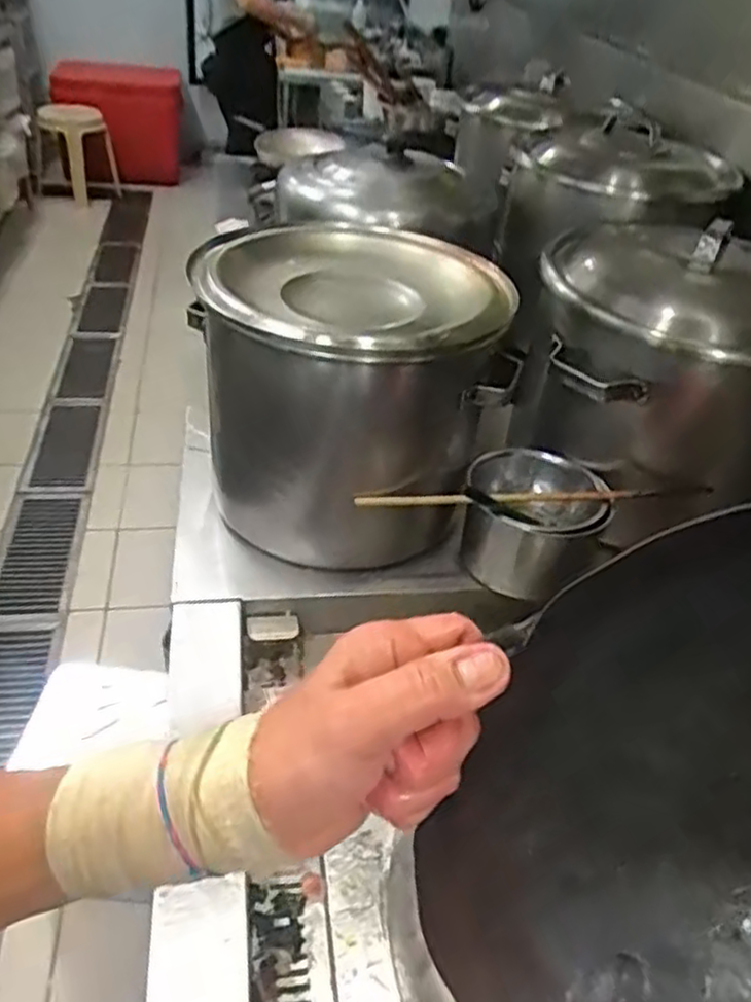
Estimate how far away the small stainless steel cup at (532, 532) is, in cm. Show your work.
Endpoints: (534, 449), (534, 603)
Real size ≈ 19.2 cm
Size in pixels = 603 − 449 = 154 px
Focal length ≈ 750 px
Distance from the camera = focal length × real size / size in pixels = 750 × 19.2 / 154 = 93.5 cm
